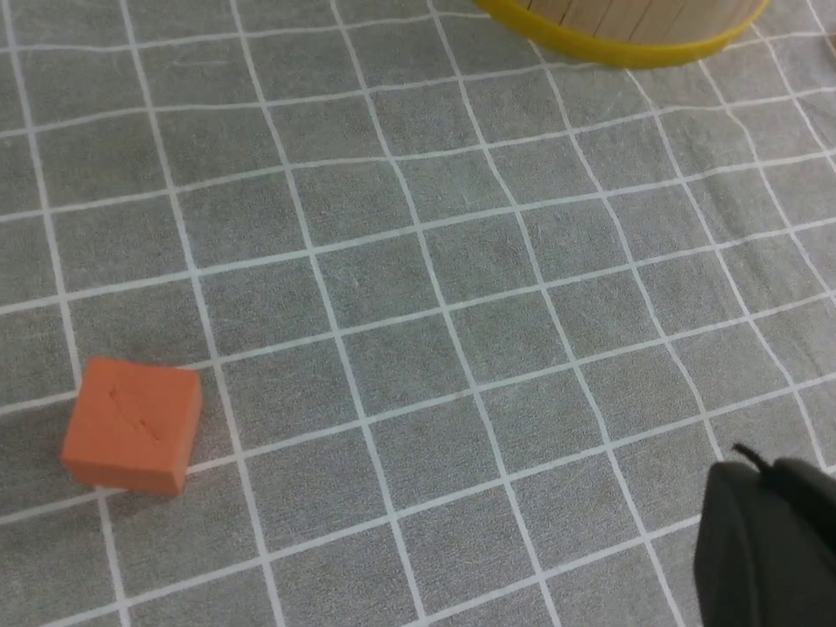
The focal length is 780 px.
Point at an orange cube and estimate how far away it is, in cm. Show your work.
Location: (132, 424)
Edge pixels: (122, 488), (141, 363)
Apparent span = √((141 - 122)² + (488 - 363)²) = 126 px
Actual span ≈ 4.4 cm
Depth = focal length × actual span / apparent span = 780 × 4.4 / 126 = 27.2 cm
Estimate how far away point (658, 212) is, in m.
0.40
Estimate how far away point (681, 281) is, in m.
0.38
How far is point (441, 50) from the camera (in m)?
0.41
